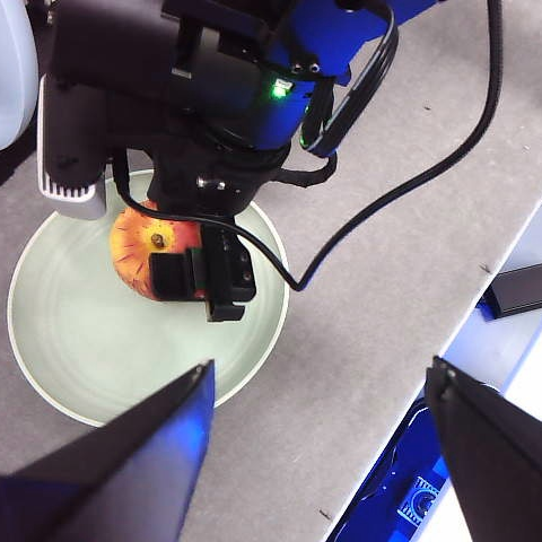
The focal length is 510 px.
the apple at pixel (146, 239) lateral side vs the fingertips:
Left
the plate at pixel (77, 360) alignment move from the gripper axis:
Left: 183 millimetres, then down: 125 millimetres
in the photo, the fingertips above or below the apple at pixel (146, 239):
Below
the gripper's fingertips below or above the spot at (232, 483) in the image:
Above
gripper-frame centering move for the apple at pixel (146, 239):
Left: 117 millimetres, then down: 28 millimetres
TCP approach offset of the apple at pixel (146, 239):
212 millimetres
